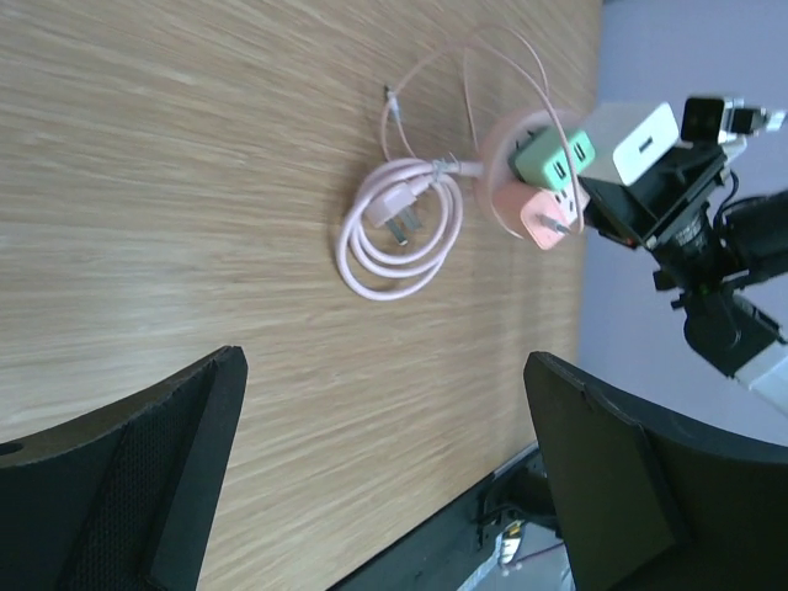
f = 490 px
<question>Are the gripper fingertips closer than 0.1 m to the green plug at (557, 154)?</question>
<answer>Nope.</answer>
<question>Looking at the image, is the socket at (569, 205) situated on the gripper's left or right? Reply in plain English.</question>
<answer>In the photo, the socket at (569, 205) is found to the right of the gripper.</answer>
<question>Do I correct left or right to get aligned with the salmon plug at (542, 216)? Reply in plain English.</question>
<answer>Compared with the jaws, the salmon plug at (542, 216) is off to the right.</answer>
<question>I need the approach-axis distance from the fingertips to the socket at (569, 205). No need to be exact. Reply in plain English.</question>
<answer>The socket at (569, 205) lies ahead of the gripper tips, along the gripper axis, by 21 cm.</answer>
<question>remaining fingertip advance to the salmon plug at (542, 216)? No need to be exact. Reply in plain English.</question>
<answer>Looking down the gripper's axis, the fingertips are behind the salmon plug at (542, 216) by 17 cm.</answer>
